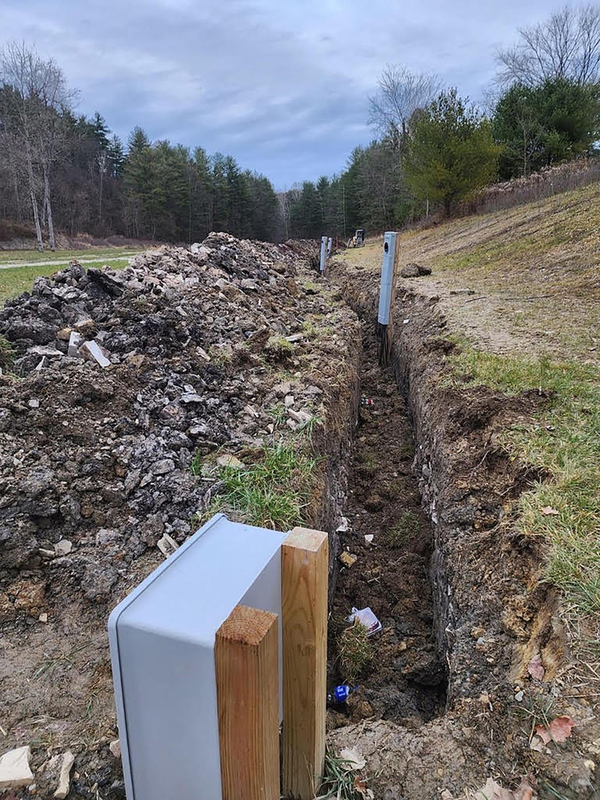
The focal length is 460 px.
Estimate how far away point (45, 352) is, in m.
3.529
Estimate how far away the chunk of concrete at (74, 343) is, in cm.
368.2
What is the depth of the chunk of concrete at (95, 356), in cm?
355.3
